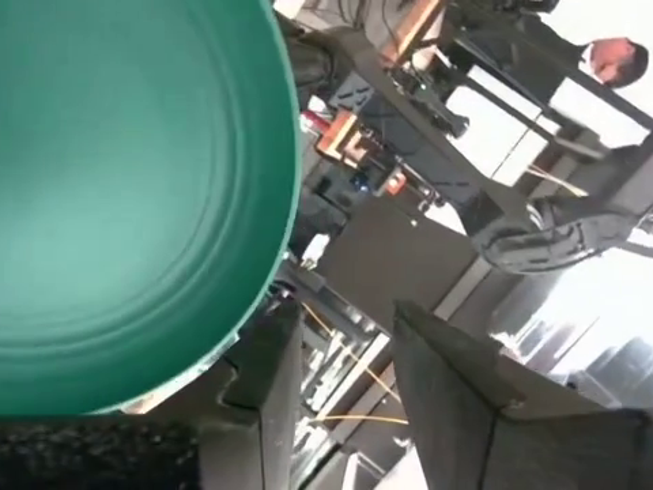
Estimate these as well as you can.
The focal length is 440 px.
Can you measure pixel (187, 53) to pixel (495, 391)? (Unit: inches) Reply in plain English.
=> 5.8 inches
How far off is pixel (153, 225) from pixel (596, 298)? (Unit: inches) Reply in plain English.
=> Estimated: 122.3 inches.
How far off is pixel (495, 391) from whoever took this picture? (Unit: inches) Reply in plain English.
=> That's 2.5 inches.
